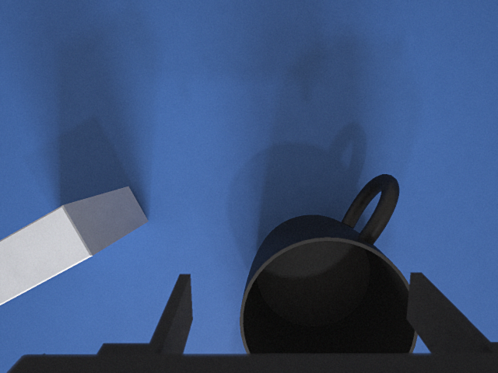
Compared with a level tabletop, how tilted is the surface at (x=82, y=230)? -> Approximately 89 deg.
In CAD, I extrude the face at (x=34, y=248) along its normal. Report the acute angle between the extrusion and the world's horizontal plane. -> Approximately 90 deg.
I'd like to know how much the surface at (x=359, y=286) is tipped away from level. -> Approximately 0 deg.
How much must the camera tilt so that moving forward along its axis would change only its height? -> Approximately 7 deg.
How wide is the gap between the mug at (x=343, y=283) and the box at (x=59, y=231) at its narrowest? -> Approximately 86 millimeters.
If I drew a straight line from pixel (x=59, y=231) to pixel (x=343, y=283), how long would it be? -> Approximately 202 millimeters.
